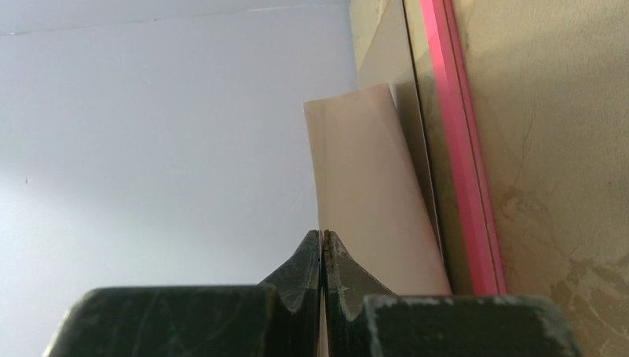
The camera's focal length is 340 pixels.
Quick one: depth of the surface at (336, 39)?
Around 707 millimetres.
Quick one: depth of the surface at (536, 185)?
Around 202 millimetres.
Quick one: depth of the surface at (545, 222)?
Around 199 millimetres.
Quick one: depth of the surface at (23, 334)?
Around 691 millimetres.
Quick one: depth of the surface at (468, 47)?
Around 258 millimetres.
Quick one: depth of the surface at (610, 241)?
Around 156 millimetres.
